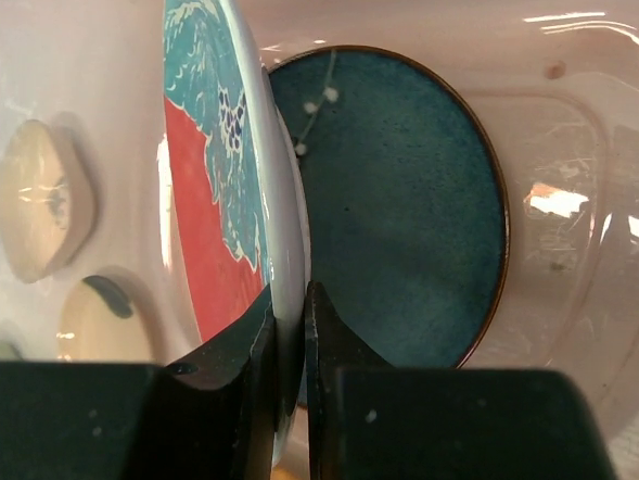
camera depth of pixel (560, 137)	20.6 cm
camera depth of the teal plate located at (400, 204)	23.3 cm
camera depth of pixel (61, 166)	41.1 cm
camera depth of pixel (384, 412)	3.2 cm
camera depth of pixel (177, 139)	25.0 cm
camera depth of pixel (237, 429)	6.7 cm
